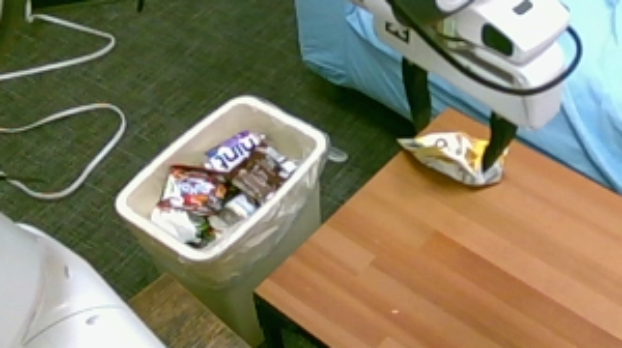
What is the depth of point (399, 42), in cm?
77.6
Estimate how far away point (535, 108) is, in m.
0.684
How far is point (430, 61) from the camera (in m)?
0.757
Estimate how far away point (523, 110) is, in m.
0.699
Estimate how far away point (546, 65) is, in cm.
66.9
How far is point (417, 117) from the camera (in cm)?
83.5
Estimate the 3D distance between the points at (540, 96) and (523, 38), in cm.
5.7
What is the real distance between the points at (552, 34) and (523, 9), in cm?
3.1
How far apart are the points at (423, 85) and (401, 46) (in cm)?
5.1
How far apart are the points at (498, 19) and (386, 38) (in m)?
0.163
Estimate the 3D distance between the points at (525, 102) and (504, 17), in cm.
8.0
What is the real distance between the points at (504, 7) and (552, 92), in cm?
8.6
